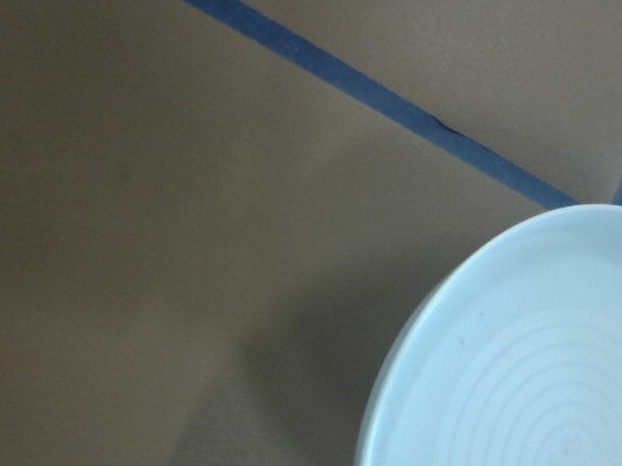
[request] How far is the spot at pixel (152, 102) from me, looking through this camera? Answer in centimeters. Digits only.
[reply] 17.4
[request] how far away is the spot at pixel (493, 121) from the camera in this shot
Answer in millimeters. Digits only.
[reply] 210
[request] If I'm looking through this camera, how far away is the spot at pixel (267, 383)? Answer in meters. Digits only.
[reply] 0.195
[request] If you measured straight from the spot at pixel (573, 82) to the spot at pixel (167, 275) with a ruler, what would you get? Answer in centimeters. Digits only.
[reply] 18.5
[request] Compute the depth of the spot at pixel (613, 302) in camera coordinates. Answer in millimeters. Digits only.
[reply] 193
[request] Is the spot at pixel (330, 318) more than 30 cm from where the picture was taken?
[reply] No.
